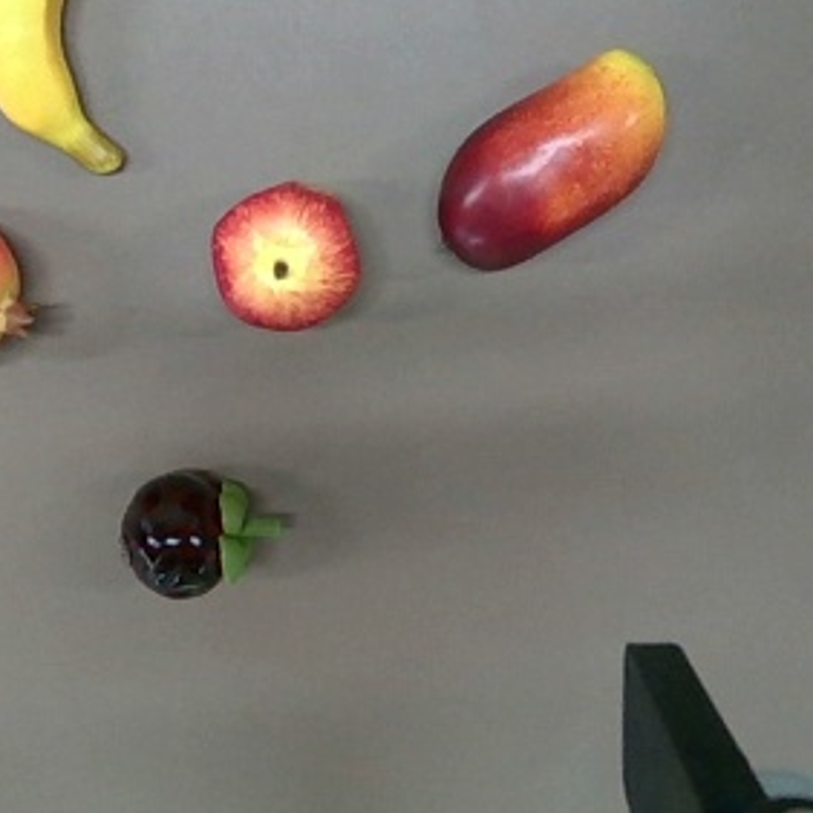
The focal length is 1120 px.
Prompt: Suppose a toy car drives from the apple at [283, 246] straight to the photo's left side. Does it have to cross the middle of the photo?
Options: no | yes
Response: no

Prompt: Which direction, left or right, would you tug the apple to get it nearer the middle of the image?
Options: left | right
Response: right

